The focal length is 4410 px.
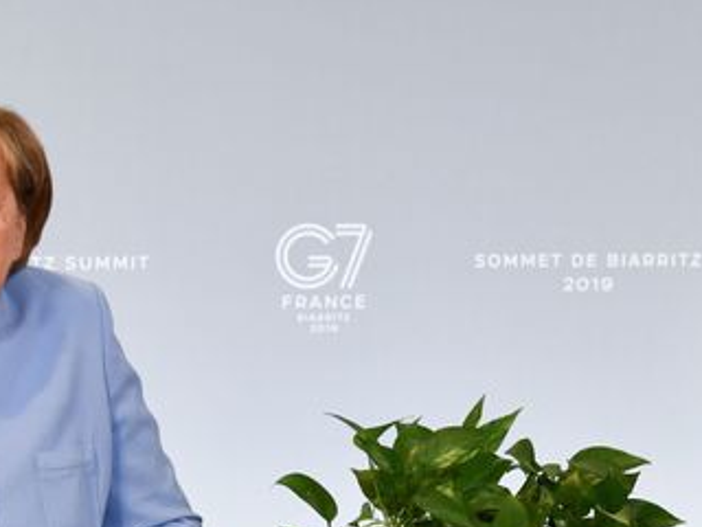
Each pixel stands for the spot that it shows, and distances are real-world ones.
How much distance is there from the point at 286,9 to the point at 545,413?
98cm

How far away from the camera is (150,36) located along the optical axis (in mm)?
8667

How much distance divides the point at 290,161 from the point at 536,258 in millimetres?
531

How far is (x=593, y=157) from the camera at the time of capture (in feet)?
28.7

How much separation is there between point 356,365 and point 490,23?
2.43 feet

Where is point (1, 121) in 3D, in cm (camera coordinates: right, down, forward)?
(-44, -18, 561)

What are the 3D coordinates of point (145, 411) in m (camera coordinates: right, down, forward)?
(-0.28, 0.20, 6.01)

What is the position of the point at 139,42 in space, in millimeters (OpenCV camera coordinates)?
(-415, -432, 8668)

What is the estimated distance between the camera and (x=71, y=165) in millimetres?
8678

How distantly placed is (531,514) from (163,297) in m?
2.97

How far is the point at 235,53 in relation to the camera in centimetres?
867

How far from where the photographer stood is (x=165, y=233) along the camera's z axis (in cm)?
876

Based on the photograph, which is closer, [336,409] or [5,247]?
[5,247]

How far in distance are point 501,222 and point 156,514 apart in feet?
9.85

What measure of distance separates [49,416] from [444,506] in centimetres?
54

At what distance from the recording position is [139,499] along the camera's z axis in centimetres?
588

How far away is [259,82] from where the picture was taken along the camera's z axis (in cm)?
870

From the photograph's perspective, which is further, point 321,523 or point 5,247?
point 321,523

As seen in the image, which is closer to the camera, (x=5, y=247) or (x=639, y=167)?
(x=5, y=247)

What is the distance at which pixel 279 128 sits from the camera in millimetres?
8729

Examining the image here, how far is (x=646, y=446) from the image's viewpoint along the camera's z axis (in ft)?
29.3
